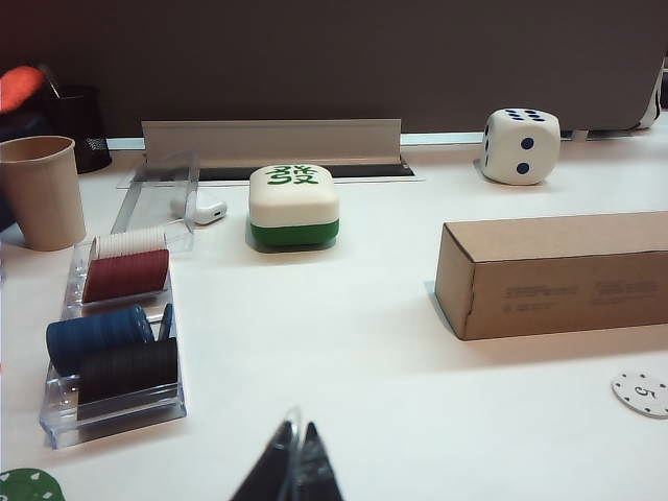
Where does the paper cup seen at column 43, row 190 sit, left or right, with respect to the gripper?
Left
How far to go forward till I'm level with the paper cup seen at column 43, row 190? A rough figure will do.
333 mm
